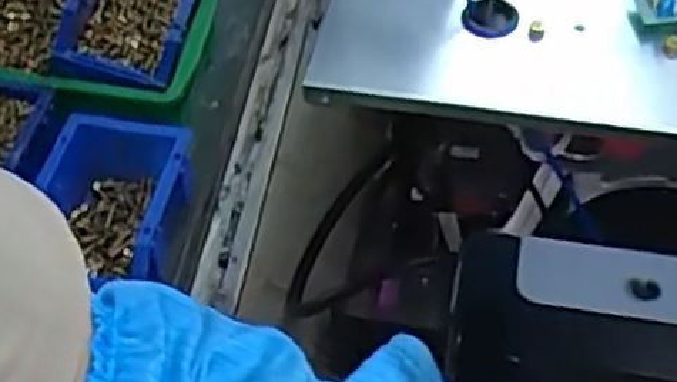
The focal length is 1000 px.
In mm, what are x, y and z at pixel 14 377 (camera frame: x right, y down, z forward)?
(-90, 52, 276)

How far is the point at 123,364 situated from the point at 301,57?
0.68 metres

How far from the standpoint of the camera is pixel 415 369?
28.7 cm

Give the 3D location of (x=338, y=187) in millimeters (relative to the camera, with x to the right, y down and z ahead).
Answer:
(0, -3, 877)

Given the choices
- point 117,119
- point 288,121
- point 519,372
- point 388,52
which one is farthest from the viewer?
point 288,121

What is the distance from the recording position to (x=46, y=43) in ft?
3.08

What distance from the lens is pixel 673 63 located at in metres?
0.52

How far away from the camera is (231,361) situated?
1.138 ft

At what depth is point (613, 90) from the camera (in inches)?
21.68

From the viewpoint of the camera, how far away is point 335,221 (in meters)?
0.85

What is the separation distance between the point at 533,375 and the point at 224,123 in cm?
66.0

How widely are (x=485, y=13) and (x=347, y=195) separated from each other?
0.36 m

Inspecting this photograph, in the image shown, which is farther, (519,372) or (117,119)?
(117,119)

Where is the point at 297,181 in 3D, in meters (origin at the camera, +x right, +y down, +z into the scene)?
(-0.037, -0.008, 0.896)

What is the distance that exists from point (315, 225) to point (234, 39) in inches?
9.45

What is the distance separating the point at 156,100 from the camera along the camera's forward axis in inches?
32.49

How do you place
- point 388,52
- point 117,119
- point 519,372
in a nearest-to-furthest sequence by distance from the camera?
point 519,372, point 388,52, point 117,119

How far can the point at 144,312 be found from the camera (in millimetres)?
333

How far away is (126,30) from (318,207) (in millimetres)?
232

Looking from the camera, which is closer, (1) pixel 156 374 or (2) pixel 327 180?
(1) pixel 156 374

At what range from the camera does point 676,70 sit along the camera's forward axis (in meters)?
0.53

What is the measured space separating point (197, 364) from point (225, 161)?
0.56m

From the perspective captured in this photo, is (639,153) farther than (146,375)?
Yes
